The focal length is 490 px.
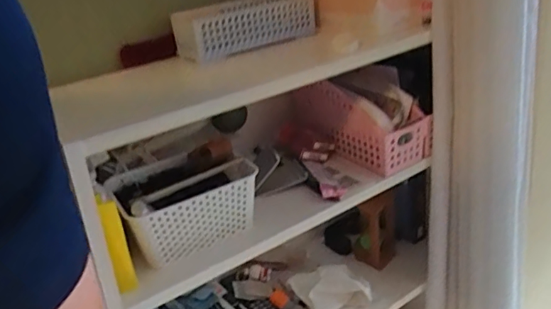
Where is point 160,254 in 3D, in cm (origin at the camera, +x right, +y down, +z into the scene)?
(-15.6, 13.6, 67.0)

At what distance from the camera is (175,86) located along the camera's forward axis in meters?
0.779

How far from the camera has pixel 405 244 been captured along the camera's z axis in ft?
3.744

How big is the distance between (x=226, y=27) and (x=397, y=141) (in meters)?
0.338

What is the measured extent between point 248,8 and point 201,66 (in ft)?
0.423

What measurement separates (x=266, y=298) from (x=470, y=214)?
45.7cm

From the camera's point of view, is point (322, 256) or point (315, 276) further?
point (322, 256)

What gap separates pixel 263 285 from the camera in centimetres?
102.0

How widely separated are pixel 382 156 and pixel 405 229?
40.2 centimetres

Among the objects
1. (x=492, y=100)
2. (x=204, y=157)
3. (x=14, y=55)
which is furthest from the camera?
(x=492, y=100)

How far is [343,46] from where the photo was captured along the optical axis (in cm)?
76.3

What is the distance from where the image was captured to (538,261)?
4.277ft

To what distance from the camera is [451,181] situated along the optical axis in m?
1.035

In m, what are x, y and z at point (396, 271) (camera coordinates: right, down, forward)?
(0.261, 0.253, 1.064)

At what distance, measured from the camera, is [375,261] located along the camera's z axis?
108.1 centimetres

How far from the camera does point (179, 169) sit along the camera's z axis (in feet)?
2.491

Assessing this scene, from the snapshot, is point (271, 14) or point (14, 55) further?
point (271, 14)

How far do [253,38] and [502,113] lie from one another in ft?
1.526

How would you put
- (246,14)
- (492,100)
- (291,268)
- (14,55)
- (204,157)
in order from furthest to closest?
(291,268), (492,100), (246,14), (204,157), (14,55)

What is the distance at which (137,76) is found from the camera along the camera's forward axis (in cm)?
80.8

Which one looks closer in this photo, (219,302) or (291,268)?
(219,302)

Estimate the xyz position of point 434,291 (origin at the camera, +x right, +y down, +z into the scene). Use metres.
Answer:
(0.378, 0.326, 1.173)

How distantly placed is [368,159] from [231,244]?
11.47 inches
